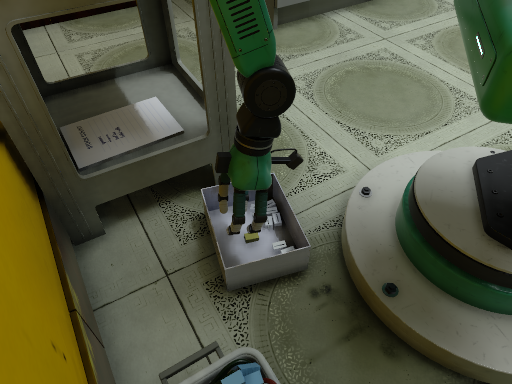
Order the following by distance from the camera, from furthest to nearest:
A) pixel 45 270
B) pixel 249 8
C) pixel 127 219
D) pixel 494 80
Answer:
1. pixel 127 219
2. pixel 45 270
3. pixel 249 8
4. pixel 494 80

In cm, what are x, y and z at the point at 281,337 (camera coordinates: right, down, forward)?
(4.1, 23.1, 61.0)

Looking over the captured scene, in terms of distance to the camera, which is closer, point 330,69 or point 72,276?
point 72,276

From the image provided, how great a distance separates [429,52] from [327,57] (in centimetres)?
34.0

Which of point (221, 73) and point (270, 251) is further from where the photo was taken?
point (270, 251)

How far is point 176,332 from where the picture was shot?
0.617 metres

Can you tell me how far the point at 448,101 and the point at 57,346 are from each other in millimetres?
1079

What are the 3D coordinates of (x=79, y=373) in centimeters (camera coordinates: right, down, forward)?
(-19.5, 20.1, 42.5)

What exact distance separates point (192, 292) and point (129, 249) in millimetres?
159

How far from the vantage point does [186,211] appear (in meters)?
0.795

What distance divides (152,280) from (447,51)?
118.0 cm

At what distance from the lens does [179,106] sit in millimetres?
848

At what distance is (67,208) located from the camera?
2.200 feet

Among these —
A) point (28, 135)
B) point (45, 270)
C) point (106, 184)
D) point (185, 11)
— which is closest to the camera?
point (45, 270)

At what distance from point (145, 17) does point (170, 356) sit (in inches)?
28.50

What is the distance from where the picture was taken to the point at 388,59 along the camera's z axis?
1.234m

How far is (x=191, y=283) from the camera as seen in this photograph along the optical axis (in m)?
0.679

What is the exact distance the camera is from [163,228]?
2.509 ft

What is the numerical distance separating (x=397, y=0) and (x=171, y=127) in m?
1.275

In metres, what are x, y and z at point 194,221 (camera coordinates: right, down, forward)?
(-0.124, 0.060, 0.776)

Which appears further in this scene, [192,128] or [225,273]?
[192,128]

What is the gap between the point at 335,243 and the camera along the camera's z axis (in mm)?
735

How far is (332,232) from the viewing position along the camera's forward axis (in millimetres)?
754
